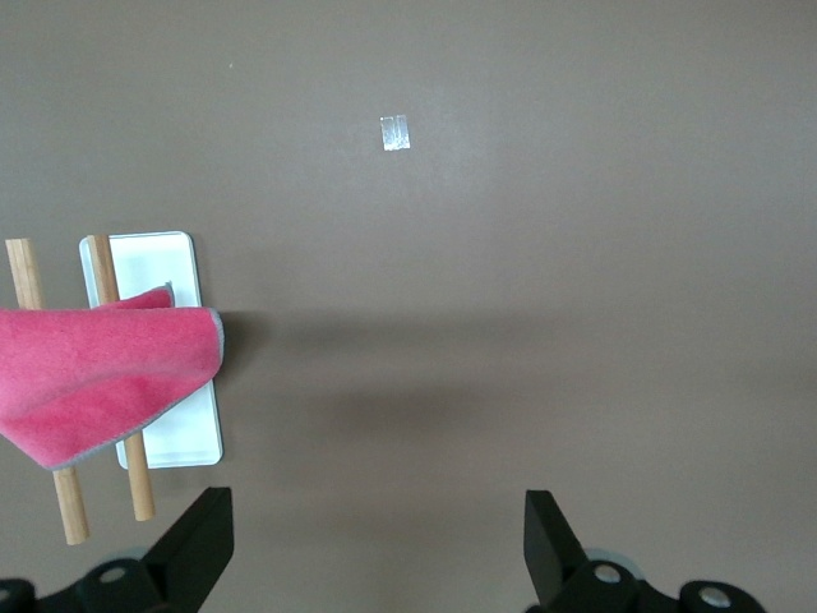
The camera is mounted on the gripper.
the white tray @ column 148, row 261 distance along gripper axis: 32.6 cm.
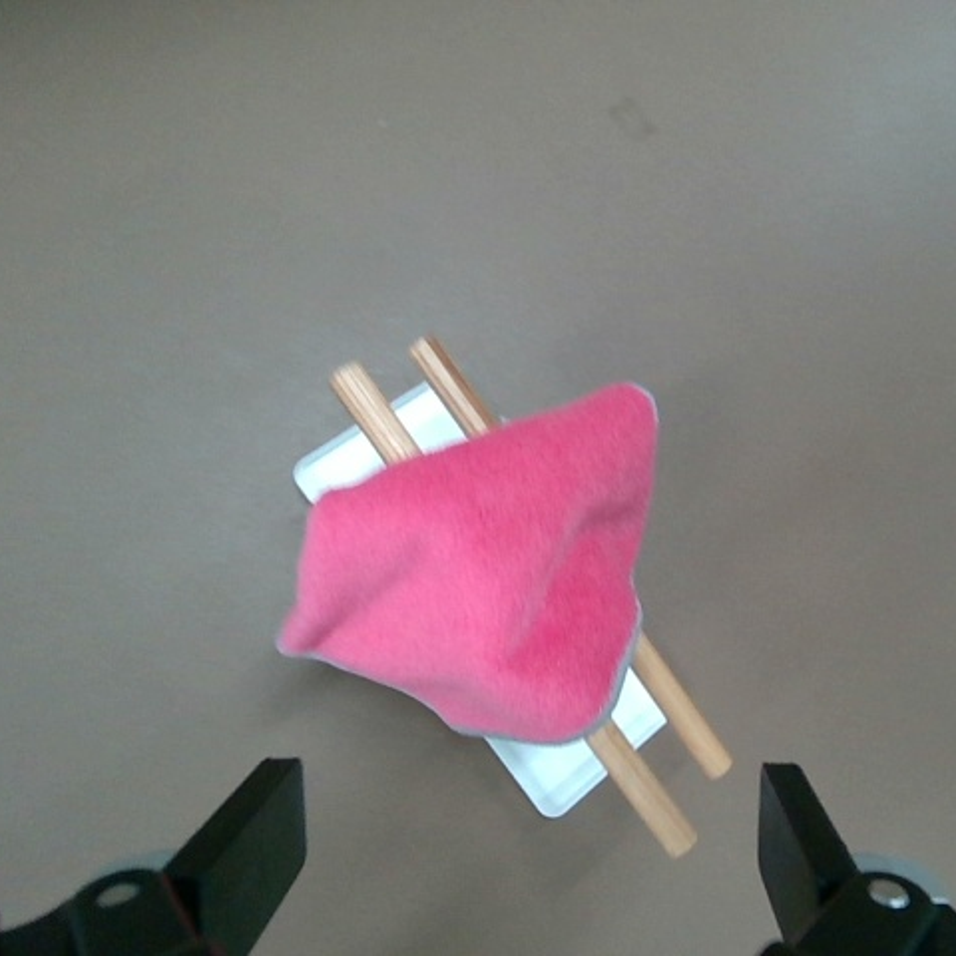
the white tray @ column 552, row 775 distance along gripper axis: 26.0 cm.
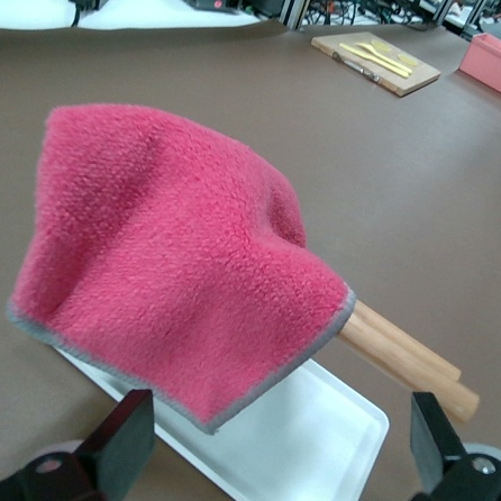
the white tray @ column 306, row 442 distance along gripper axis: 11.0 cm.
